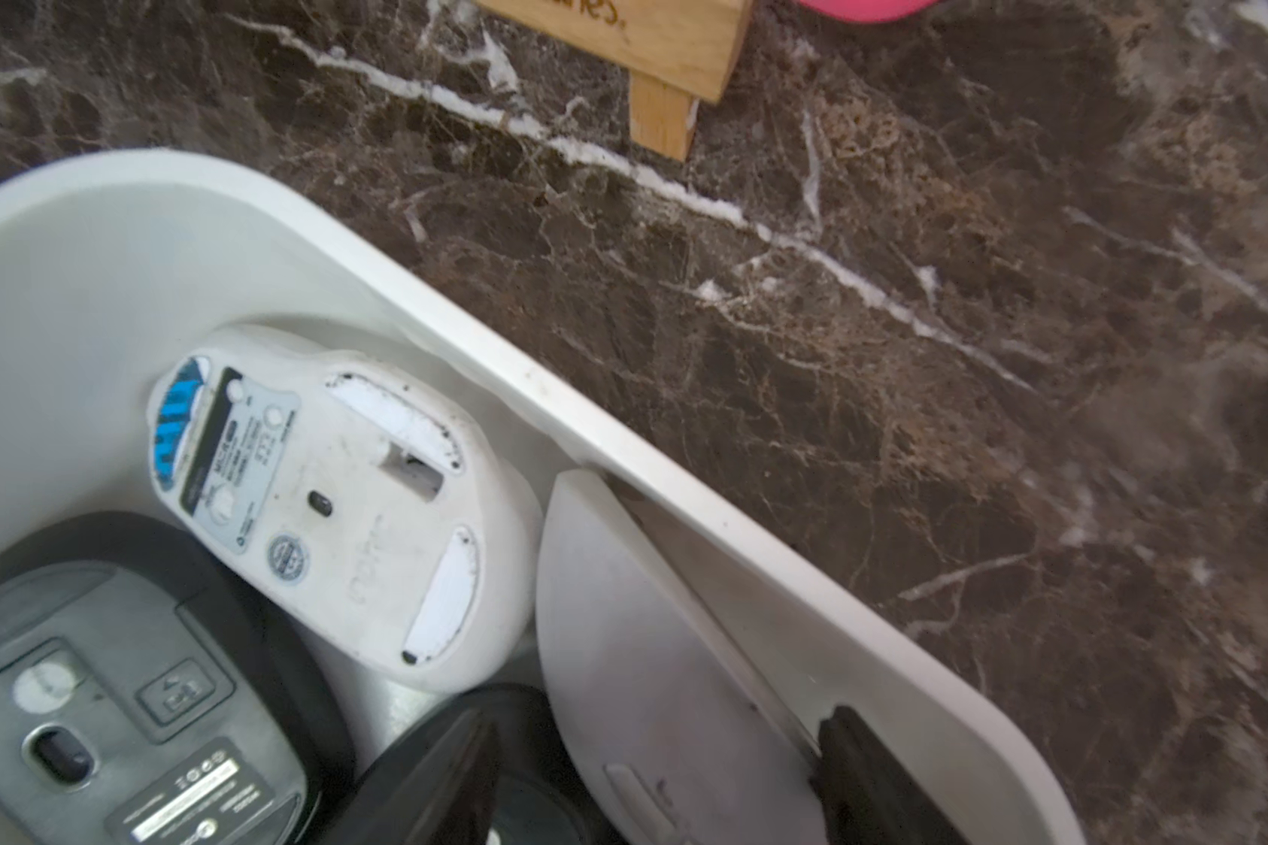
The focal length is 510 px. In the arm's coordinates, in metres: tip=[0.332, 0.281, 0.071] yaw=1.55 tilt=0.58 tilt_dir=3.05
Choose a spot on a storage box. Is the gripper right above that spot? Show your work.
Storage box: at (90, 258)
Going straight down, the gripper lands at: (643, 654)
Gap right in the image: about -0.114 m
Gap up in the image: about 0.087 m
Image right, in the arm's axes = (cos(yaw), sin(yaw)) = (cos(1.55), sin(1.55)) = (0.021, 1.000)
Image up, in the arm's axes = (-sin(yaw), cos(yaw)) = (-1.000, 0.021)
Move = gap right * image right + gap up * image up = -0.114 * (0.021, 1.000) + 0.087 * (-1.000, 0.021) = (-0.089, -0.112) m
Target = tip + move = (0.332, 0.281) + (-0.089, -0.112) = (0.243, 0.169) m
Distance to move = sqrt((-0.089)^2 + (-0.112)^2) = 0.143 m
Lined up (within 0.02 m)? 0.143 >= 0.02, so no
